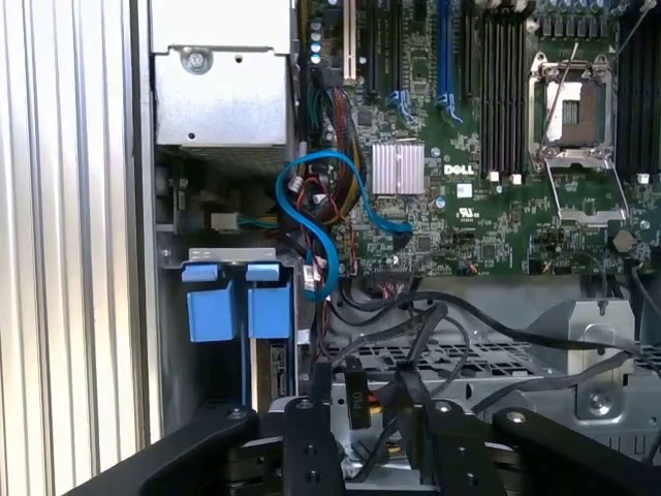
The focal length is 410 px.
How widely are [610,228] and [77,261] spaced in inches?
18.57

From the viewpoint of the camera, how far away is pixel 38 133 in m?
0.342

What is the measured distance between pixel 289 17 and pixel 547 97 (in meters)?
0.263

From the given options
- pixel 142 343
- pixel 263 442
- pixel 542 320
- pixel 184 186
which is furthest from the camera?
pixel 542 320

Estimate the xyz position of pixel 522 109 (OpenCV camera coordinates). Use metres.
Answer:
(0.167, -0.126, 0.353)

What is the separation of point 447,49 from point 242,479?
0.348 meters

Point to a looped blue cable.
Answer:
[322, 239]

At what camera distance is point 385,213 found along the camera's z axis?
351mm

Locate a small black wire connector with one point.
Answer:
(355, 401)

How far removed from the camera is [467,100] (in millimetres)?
348

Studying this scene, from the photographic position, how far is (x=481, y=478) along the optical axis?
0.082 metres

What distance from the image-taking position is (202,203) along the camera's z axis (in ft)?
0.804

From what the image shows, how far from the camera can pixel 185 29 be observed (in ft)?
0.627

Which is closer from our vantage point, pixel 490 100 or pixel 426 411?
pixel 426 411

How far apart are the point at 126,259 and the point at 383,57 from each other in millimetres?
279

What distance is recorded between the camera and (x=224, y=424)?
10.6 cm

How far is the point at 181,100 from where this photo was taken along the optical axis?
0.195 m

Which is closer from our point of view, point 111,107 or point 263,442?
point 263,442

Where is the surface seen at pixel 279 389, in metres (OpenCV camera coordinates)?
(-0.027, 0.073, 0.220)
